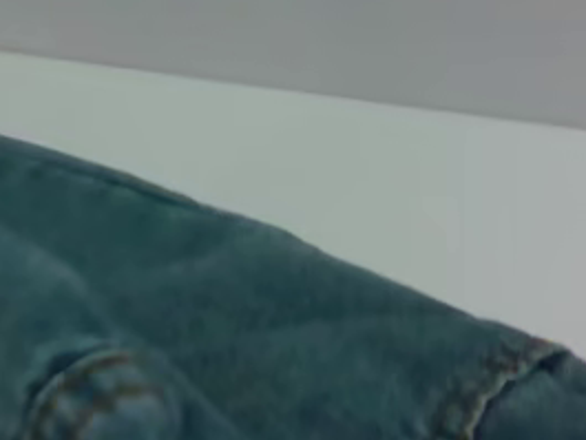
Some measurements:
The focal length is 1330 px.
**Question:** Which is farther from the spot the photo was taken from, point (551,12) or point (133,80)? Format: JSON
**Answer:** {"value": "point (133,80)"}

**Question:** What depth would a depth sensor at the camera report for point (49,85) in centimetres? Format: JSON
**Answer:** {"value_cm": 56.1}

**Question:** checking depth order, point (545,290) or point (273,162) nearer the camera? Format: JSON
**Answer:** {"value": "point (545,290)"}

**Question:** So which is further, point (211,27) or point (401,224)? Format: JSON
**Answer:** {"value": "point (211,27)"}

